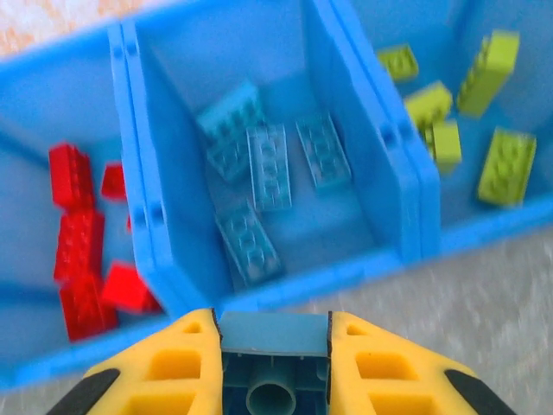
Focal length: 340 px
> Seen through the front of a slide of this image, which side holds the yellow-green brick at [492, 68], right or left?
right
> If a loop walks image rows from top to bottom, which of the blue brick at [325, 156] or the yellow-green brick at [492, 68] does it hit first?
the yellow-green brick
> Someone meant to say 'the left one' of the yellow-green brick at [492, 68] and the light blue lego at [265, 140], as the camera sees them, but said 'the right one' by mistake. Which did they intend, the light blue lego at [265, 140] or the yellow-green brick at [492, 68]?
the light blue lego
